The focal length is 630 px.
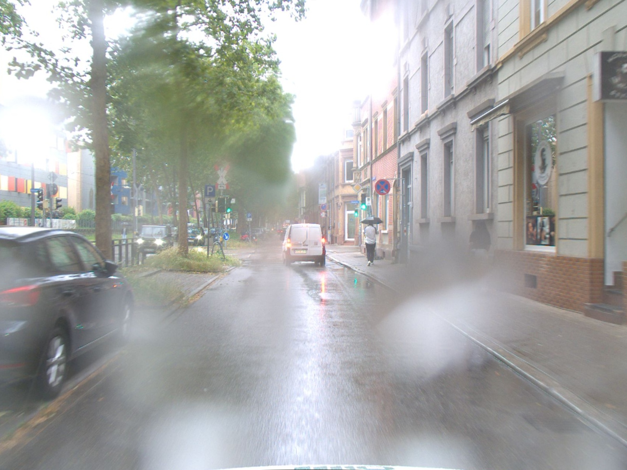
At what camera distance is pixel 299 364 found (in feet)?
23.8

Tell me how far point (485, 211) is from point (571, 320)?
21.2 feet

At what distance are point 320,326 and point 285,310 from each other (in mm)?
2029

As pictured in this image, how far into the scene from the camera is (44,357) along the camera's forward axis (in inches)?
199

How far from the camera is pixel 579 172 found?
1038cm

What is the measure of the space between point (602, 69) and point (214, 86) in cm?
1507

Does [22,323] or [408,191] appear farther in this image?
[408,191]

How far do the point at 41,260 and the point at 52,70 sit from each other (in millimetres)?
8506

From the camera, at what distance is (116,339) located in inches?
310

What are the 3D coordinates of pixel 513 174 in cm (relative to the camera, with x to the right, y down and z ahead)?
(416, -120, 1313)

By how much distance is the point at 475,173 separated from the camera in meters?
15.9

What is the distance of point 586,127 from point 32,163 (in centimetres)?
6829

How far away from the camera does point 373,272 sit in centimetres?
2114

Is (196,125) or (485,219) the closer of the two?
(485,219)

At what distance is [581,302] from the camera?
10.1 metres

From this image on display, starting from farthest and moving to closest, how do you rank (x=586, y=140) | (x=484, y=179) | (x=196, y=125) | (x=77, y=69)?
(x=196, y=125) → (x=484, y=179) → (x=77, y=69) → (x=586, y=140)

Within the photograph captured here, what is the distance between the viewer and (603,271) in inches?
383

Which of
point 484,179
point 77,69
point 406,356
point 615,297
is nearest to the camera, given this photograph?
point 406,356

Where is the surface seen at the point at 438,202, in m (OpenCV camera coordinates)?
(3.87, -0.96, 19.61)

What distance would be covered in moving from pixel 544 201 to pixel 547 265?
1.89 metres

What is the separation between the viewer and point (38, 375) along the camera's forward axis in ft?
16.4

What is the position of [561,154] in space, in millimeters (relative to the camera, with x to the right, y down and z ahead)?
(4300, -1336, 10976)

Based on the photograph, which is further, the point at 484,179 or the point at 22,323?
the point at 484,179
